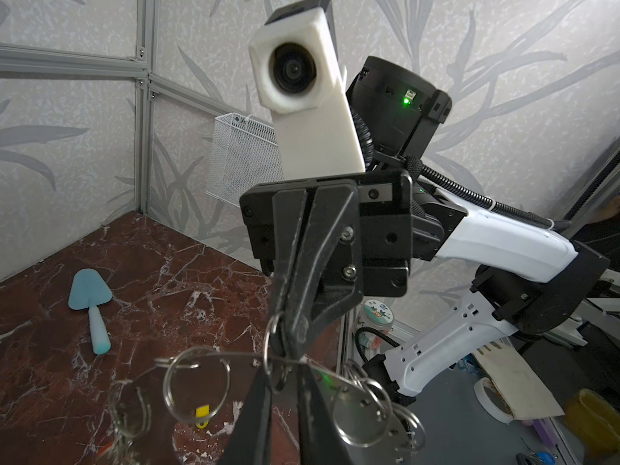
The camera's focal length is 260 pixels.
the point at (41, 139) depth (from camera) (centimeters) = 46.8
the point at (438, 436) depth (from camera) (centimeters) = 58.9
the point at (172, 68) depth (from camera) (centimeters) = 63.0
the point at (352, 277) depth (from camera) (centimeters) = 14.7
